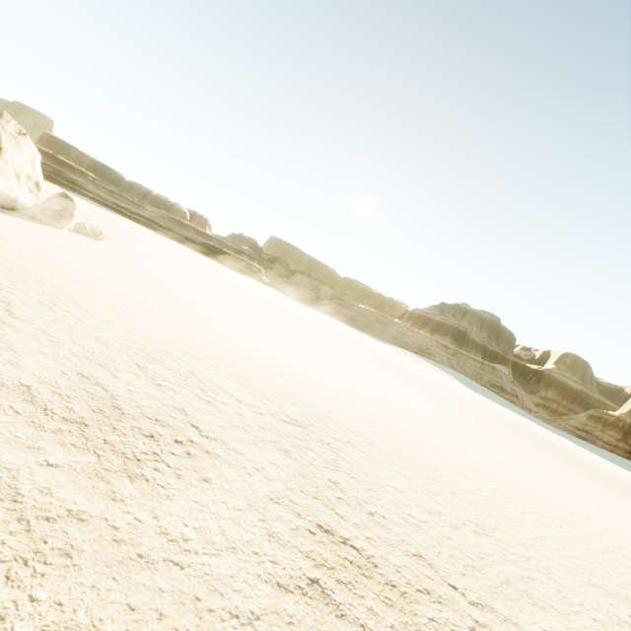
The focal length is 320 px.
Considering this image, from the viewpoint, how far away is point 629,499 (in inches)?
702

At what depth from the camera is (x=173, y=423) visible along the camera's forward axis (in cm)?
419

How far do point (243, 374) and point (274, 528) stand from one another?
4515 mm

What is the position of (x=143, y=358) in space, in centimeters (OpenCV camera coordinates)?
(-312, 78, 573)

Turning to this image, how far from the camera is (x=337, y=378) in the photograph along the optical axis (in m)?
12.3

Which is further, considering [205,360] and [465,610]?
[205,360]

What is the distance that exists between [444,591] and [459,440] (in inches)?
367

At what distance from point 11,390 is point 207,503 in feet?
8.00

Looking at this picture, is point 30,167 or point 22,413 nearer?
point 22,413

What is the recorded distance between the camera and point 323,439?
6008mm

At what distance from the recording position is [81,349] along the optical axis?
497 centimetres

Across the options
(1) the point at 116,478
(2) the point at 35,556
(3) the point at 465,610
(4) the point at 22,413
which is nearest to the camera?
(2) the point at 35,556

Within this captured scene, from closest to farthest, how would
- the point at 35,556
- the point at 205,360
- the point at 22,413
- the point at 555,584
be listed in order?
the point at 35,556 → the point at 22,413 → the point at 555,584 → the point at 205,360

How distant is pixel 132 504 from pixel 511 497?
29.1ft

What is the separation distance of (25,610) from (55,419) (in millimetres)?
1937

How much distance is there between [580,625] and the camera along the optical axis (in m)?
4.08

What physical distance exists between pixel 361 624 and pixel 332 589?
1.08ft

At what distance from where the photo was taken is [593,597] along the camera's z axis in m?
4.94

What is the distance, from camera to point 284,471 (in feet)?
14.2

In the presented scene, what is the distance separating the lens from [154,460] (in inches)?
133

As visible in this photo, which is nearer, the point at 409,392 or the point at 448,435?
the point at 448,435

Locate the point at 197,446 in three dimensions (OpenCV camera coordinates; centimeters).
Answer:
(-148, 164, 397)

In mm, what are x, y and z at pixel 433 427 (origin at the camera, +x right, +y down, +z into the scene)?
(4400, 4179, 11781)
